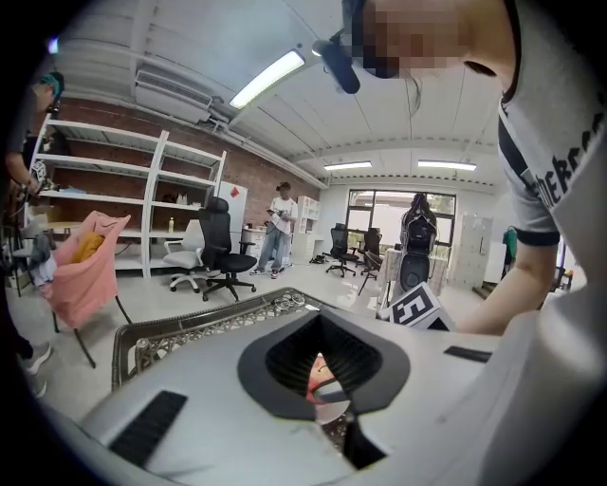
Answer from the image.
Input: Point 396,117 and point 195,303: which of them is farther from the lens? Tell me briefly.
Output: Point 396,117 is the farther one.
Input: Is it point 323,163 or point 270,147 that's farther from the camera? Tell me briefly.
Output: Point 323,163 is further.
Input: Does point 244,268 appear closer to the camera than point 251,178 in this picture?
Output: Yes
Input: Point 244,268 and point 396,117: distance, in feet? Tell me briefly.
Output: About 9.3 ft apart.
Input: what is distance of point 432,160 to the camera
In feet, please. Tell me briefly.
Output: 6.2 ft.
